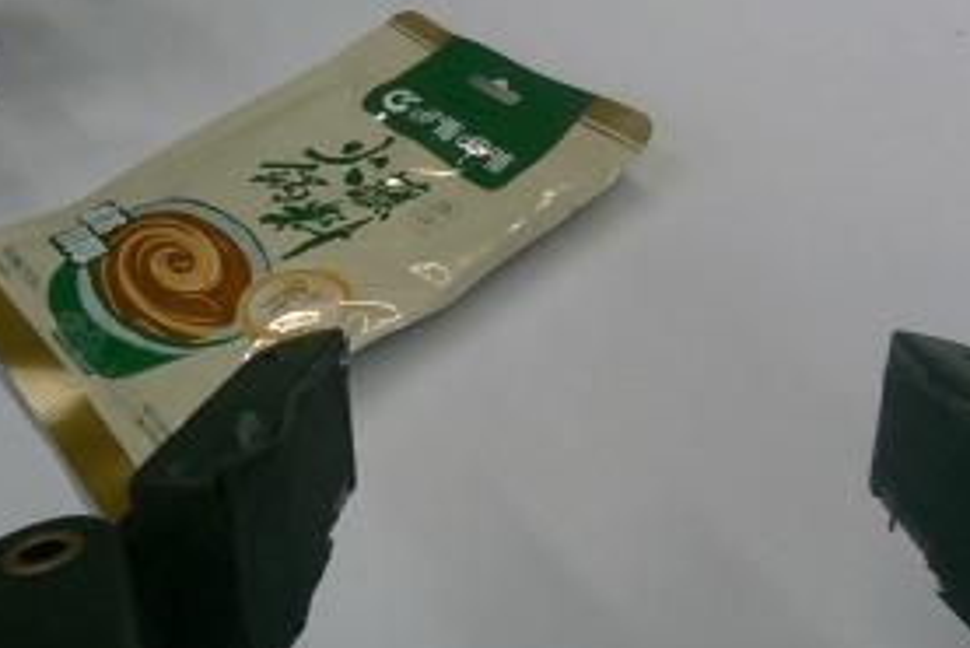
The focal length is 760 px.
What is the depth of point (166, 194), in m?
0.232
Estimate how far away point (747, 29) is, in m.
0.300
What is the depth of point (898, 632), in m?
0.165
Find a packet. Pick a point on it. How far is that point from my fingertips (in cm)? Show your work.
Where the fingertips would meet: at (608, 380), depth ≈ 11.2 cm
Packet: at (351, 197), depth ≈ 23.3 cm
Ahead = object depth - fingertip depth = 23.3 - 11.2 = 12.1 cm
Right of the fingertips ≈ -6.9 cm
Down from the fingertips ≈ -4.9 cm
Distance = sqrt(ahead^2 + right^2 + down^2) = sqrt(12.1^2 + (-6.9)^2 + (-4.9)^2) = 14.8 cm
